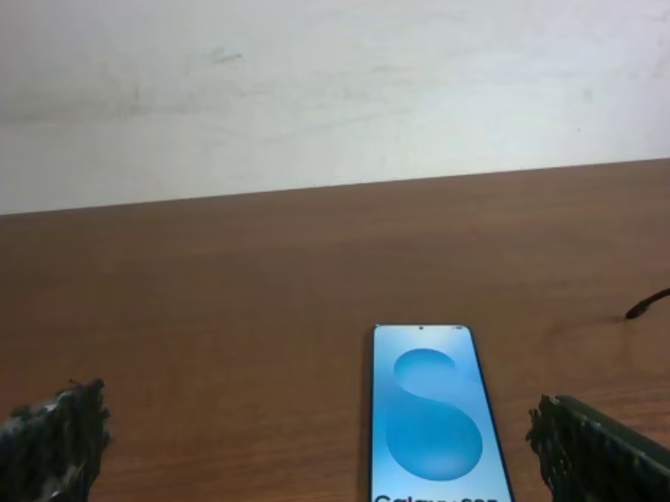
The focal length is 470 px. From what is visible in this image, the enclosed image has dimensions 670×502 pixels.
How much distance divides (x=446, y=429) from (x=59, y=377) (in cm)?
28.6

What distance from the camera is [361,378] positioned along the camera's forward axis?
0.336 m

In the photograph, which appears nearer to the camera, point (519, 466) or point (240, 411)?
point (519, 466)

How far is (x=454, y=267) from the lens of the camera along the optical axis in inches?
17.83

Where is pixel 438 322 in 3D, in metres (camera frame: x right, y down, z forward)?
(0.084, 0.058, 0.384)

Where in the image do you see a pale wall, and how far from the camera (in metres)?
(298,91), 0.577 metres

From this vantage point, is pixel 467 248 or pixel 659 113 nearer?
pixel 467 248

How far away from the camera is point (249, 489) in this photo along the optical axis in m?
0.266

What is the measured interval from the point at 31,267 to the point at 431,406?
0.441 metres

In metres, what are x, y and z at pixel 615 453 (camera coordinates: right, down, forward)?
(0.045, 0.032, 0.075)

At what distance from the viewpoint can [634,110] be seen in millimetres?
628

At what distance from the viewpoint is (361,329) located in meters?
0.382

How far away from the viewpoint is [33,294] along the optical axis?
451mm

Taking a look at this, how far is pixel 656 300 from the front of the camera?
39.4cm

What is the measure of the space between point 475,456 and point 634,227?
362mm

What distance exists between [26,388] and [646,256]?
1.805 feet

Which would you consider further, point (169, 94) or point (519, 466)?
point (169, 94)

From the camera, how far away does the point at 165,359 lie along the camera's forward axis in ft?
1.191
